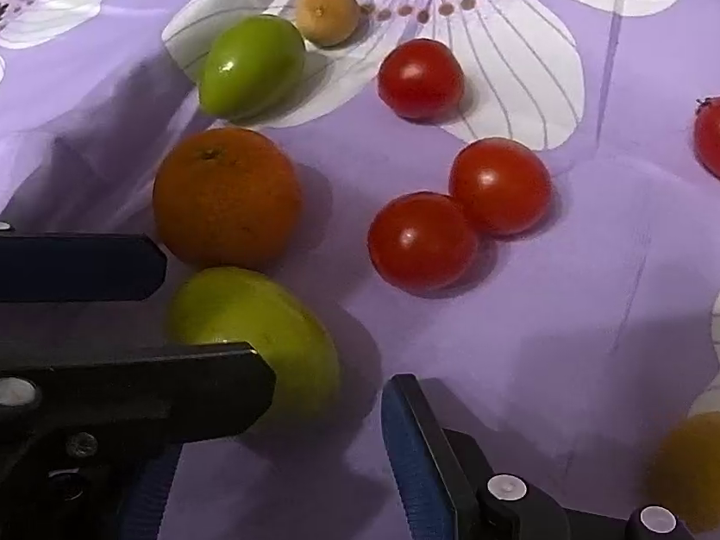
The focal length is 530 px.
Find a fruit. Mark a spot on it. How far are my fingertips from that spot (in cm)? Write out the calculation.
Where the fingertips would meet: pixel (287, 396), depth ~ 12.9 cm
Fruit: pixel (225, 193), depth ~ 13.4 cm
Ahead = object depth - fingertip depth = 13.4 - 12.9 = 0.5 cm
Right of the fingertips ~ -1.6 cm
Down from the fingertips ~ -5.1 cm
Straight-line distance = sqrt(ahead**2 + right**2 + down**2) = sqrt(0.5**2 + (-1.6)**2 + (-5.1)**2) = 5.4 cm
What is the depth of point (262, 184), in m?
0.14
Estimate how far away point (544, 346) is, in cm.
12.4
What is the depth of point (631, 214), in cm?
13.7
